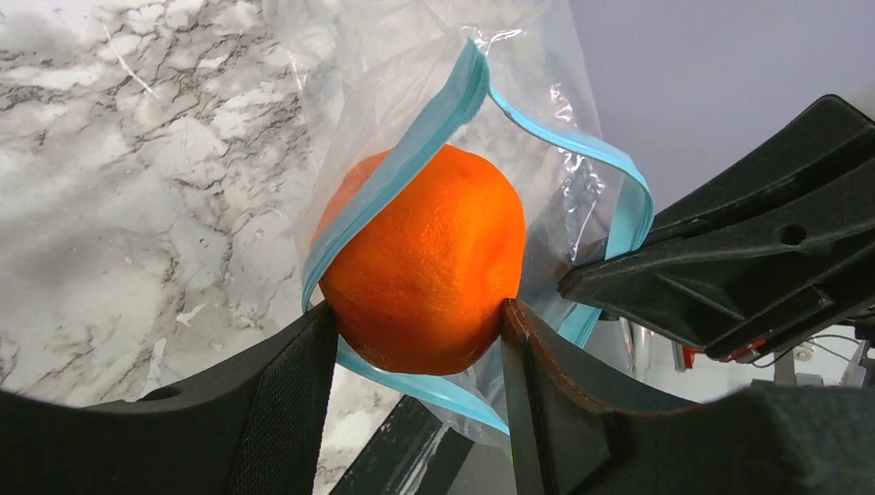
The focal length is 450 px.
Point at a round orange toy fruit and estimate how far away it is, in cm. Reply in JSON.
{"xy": [417, 283], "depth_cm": 11.5}
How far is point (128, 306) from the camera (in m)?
0.234
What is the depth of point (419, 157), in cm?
10.7
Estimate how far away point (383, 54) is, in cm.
39.4
